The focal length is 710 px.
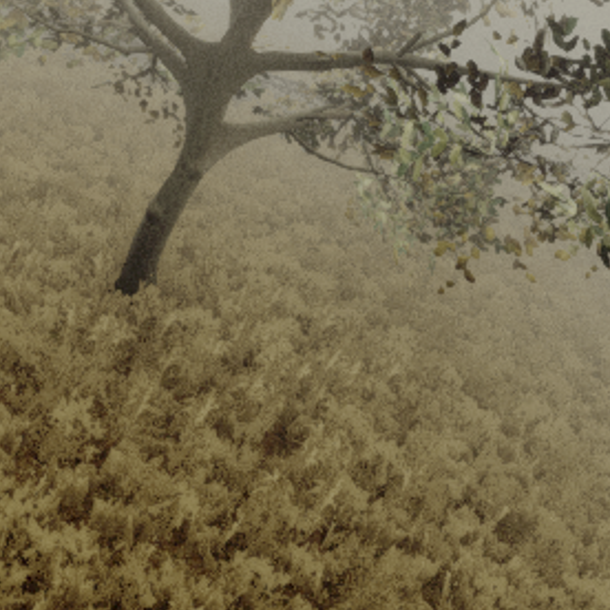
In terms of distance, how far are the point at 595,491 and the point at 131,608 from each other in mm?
6463

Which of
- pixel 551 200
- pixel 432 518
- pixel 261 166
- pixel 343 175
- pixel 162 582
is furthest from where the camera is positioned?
pixel 343 175

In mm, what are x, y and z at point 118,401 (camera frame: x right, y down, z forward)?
(-1897, 911, 7700)

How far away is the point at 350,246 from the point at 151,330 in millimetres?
6593

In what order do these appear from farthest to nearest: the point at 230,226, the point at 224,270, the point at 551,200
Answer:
the point at 230,226
the point at 224,270
the point at 551,200

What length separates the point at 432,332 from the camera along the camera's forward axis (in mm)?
12568

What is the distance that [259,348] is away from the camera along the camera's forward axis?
9.68 metres

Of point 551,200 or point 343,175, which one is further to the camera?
point 343,175

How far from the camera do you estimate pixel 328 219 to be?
15.2 meters

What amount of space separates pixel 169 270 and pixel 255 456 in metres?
3.83

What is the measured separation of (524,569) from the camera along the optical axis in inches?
314

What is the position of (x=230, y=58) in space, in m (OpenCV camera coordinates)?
(-0.92, -3.10, 8.50)

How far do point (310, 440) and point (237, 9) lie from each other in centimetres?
536

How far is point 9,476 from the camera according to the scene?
7.00 meters

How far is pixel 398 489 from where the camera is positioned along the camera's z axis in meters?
8.24

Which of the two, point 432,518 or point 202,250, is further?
point 202,250

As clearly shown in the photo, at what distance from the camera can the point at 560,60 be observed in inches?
214

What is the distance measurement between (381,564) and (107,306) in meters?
4.43

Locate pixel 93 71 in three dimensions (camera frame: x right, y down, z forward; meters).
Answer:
(-5.77, -6.45, 18.90)

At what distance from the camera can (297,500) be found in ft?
25.5

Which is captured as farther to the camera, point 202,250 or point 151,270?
point 202,250

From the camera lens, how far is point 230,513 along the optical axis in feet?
24.1

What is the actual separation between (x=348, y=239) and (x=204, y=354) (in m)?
7.40
